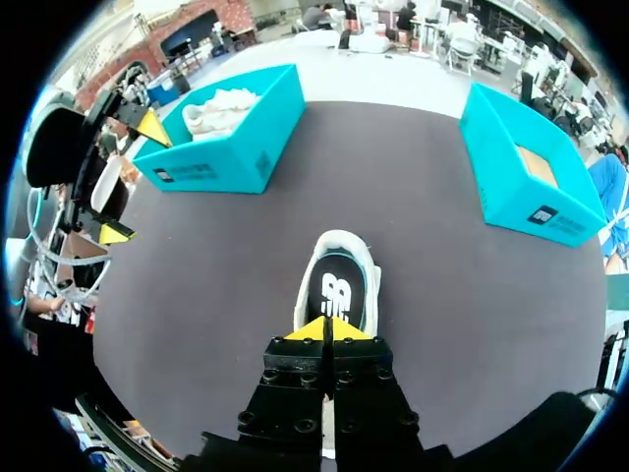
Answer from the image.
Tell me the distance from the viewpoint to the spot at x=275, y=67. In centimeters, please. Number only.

34.8

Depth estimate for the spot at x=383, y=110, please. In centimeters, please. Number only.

43.2

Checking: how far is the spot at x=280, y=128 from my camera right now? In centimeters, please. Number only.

36.5

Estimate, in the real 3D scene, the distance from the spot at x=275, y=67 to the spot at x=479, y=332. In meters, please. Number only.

0.663

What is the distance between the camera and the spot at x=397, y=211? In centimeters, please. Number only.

31.9

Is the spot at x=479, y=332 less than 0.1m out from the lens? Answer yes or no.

no

